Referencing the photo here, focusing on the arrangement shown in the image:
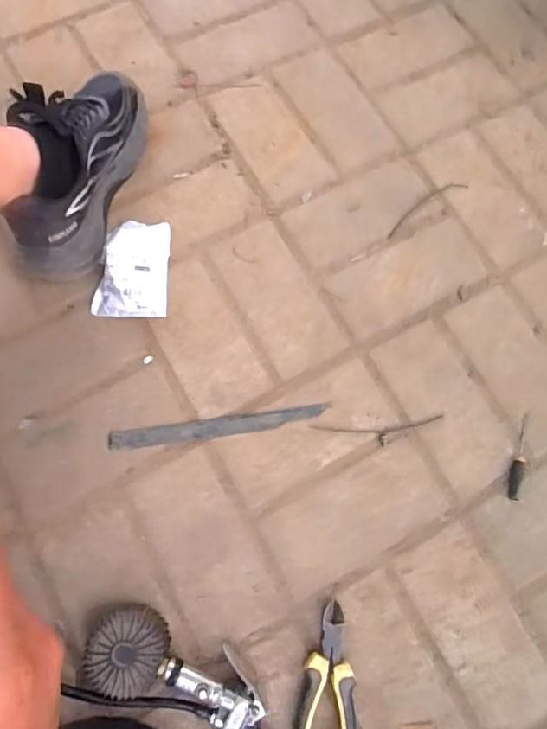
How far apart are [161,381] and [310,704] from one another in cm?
34.1

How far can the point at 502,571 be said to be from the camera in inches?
20.02

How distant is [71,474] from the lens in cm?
52.4

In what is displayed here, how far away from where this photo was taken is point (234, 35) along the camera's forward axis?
68.8 centimetres

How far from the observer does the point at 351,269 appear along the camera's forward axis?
59.2 centimetres

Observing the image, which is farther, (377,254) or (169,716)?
(377,254)

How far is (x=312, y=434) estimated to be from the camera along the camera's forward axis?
53.9 centimetres

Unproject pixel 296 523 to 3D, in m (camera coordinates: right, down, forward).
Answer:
(0.024, 0.163, 0.517)

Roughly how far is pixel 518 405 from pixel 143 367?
0.417 meters

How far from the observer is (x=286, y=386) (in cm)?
55.1

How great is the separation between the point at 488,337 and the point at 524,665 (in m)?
0.333

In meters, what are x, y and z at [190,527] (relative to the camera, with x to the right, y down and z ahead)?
(-0.084, 0.165, 0.511)

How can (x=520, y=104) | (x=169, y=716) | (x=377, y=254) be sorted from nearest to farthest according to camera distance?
1. (x=169, y=716)
2. (x=377, y=254)
3. (x=520, y=104)

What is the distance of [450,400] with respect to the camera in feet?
1.823

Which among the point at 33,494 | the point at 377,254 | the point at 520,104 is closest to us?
the point at 33,494

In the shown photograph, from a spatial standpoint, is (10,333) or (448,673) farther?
(10,333)

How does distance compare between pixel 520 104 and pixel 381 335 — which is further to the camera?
pixel 520 104

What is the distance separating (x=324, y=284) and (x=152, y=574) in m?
0.360

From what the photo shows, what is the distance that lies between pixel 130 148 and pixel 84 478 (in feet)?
1.247

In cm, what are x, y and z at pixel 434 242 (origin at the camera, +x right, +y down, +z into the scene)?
(19.5, -14.7, 60.7)

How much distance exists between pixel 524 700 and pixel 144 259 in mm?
574

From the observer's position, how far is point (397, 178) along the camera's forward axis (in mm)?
631

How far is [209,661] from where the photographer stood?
47.9 cm
